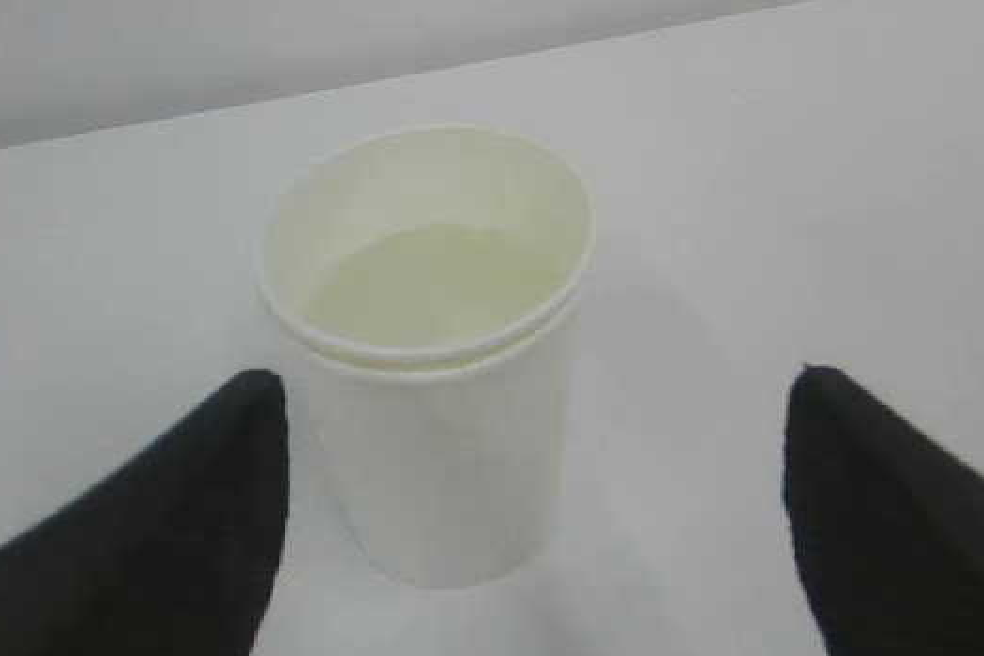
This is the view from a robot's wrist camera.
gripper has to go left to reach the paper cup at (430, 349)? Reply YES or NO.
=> YES
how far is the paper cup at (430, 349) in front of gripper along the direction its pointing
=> 3.7 cm
